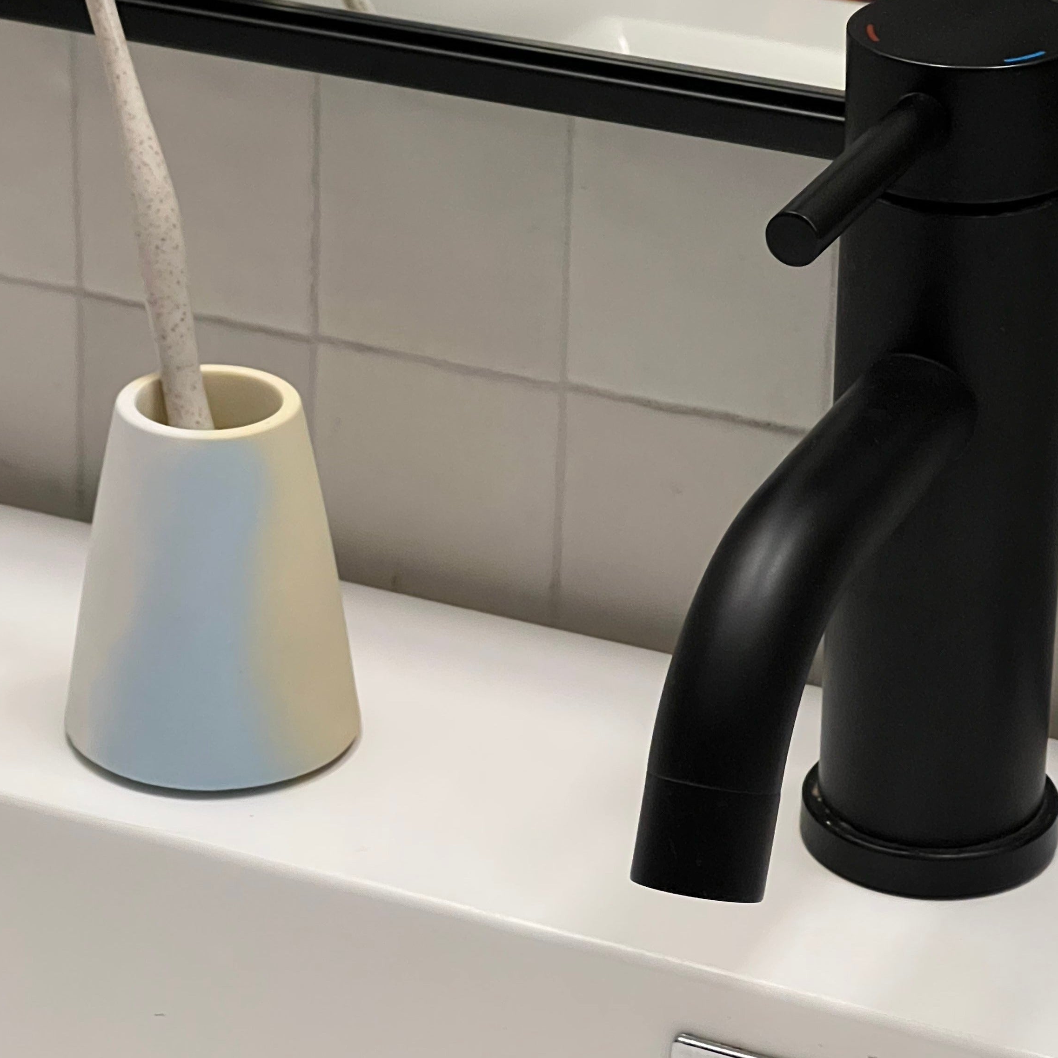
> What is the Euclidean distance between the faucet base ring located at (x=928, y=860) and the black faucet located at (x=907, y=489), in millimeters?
105
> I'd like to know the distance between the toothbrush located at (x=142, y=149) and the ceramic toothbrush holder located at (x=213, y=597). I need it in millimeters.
99
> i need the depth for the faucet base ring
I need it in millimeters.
696
